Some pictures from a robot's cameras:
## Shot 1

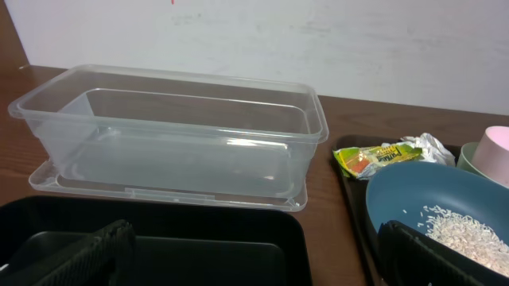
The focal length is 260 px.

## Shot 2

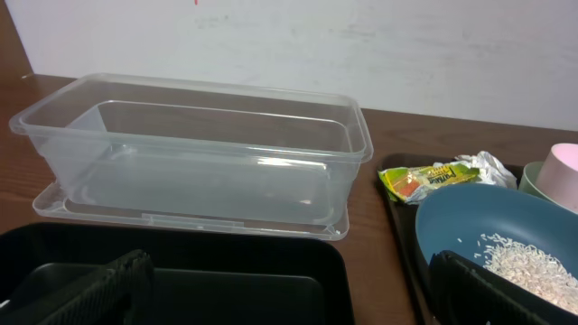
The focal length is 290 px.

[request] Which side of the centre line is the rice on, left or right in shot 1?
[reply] Right.
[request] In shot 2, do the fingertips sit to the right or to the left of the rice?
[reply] Left.
